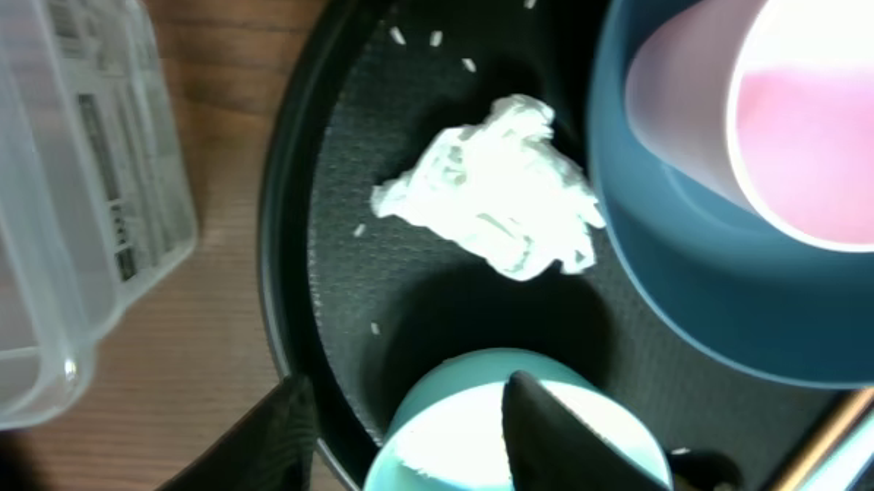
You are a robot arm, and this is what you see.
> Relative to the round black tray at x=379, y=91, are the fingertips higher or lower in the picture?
Lower.
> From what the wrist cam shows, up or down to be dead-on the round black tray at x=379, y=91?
Up.
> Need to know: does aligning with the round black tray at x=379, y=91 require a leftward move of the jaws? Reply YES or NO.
YES.
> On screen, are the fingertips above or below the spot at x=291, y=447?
Above.
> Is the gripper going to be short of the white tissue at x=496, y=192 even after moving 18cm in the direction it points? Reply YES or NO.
NO.
